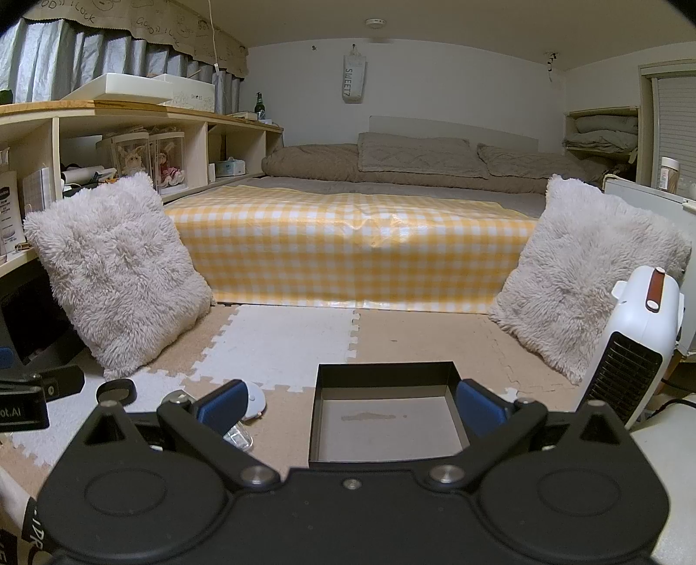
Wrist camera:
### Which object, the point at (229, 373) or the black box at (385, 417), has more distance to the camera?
point at (229, 373)

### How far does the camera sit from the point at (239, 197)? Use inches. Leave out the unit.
32.8

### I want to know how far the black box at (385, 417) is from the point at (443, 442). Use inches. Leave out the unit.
3.6

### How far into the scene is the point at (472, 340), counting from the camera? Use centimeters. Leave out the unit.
64.0

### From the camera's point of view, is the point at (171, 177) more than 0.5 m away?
Yes.

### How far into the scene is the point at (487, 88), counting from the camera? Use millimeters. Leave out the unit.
1694

